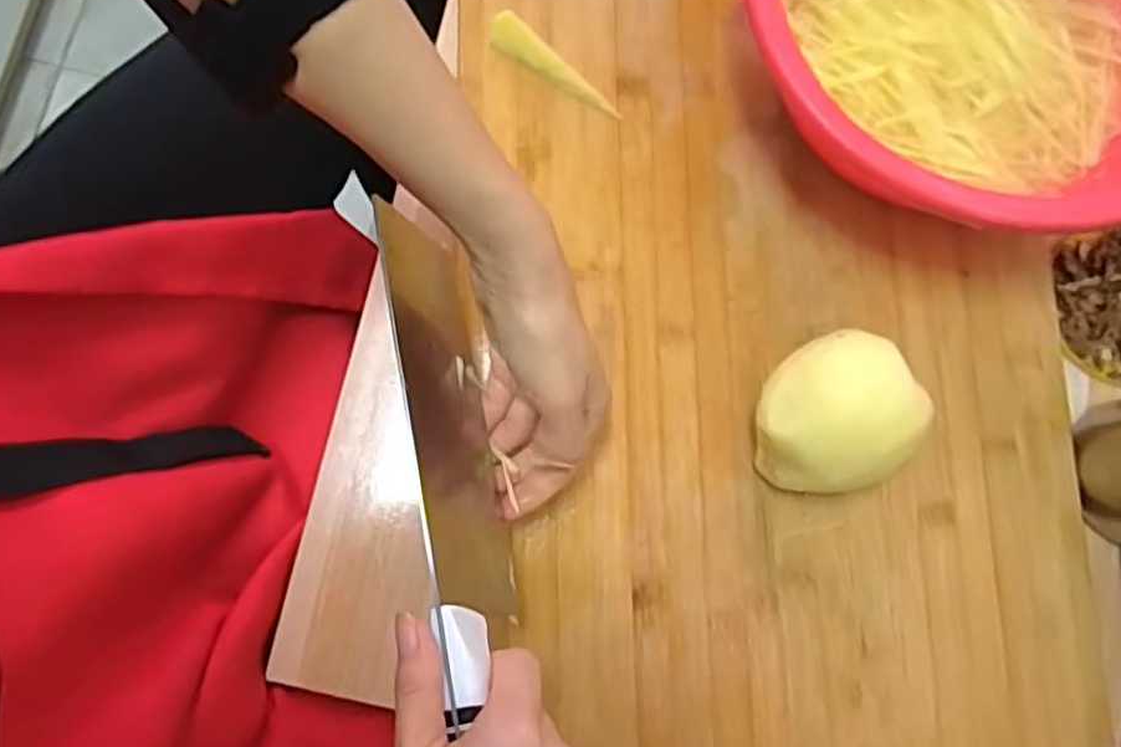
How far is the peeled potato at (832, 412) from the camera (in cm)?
40.8
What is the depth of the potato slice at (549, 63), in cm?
46.4
